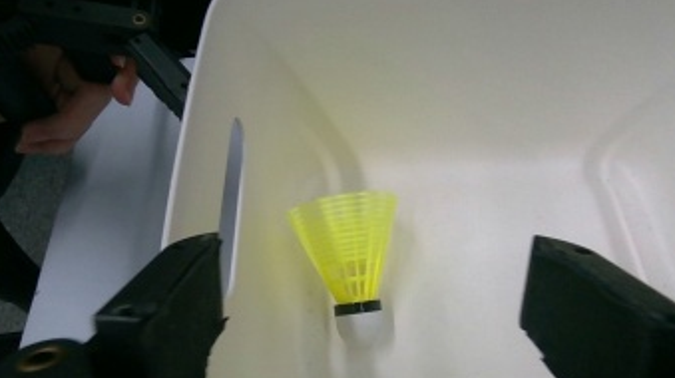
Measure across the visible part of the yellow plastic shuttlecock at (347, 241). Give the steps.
Actual size ≈ 5.8 cm
Edges: (340, 196), (358, 302)
Size in the image = √((358 - 340)² + (302 - 196)²) = 108 px
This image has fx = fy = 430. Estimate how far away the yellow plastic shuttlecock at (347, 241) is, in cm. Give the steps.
Depth = focal length · actual size / size in the image = 430 · 5.8 / 108 = 23.1 cm
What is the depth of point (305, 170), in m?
0.277
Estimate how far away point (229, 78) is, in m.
0.189
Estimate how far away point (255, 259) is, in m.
0.204
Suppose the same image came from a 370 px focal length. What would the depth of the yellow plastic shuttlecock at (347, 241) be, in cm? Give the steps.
Depth = focal length · actual size / size in the image = 370 · 5.8 / 108 = 19.9 cm
